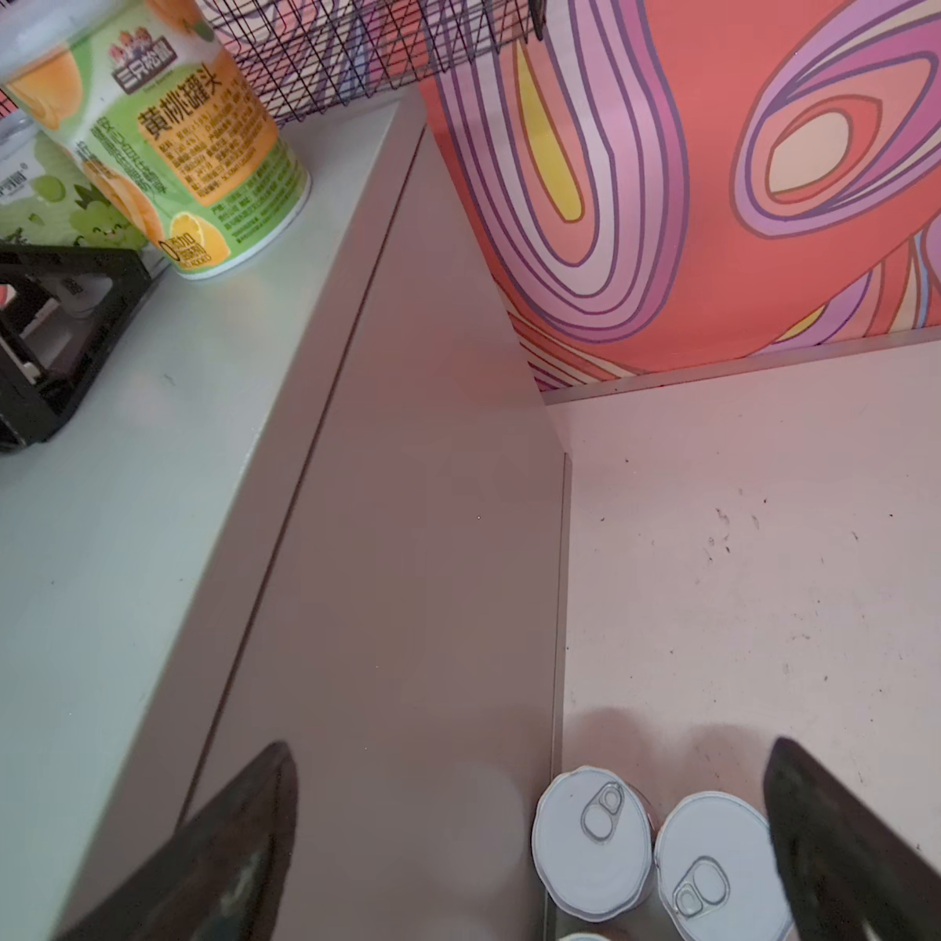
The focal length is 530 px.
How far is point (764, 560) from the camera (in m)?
0.441
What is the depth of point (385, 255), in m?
0.235
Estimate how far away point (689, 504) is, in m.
0.489
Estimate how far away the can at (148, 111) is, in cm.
19.2
